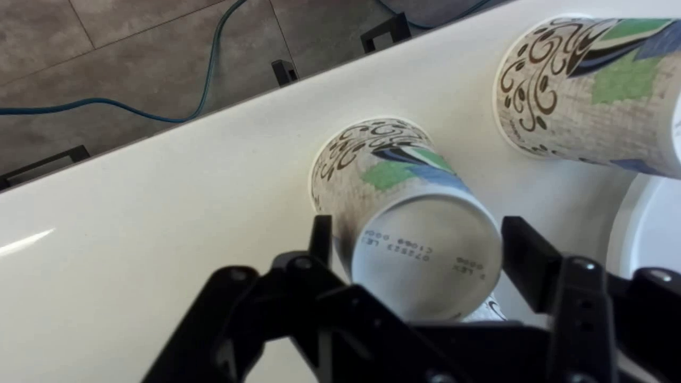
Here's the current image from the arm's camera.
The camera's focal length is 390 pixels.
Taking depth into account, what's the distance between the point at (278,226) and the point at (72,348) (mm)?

171mm

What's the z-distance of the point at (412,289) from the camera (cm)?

15.4cm

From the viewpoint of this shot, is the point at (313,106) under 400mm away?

Yes

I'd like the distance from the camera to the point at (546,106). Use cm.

20.3cm

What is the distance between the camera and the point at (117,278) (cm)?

26.1cm

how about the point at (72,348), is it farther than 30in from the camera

No

